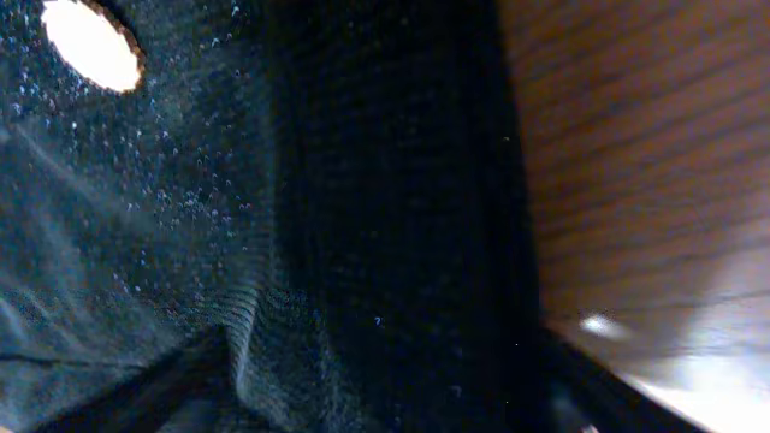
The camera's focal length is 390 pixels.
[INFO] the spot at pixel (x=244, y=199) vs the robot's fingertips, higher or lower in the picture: higher
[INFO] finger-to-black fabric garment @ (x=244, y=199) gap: 0.054 m
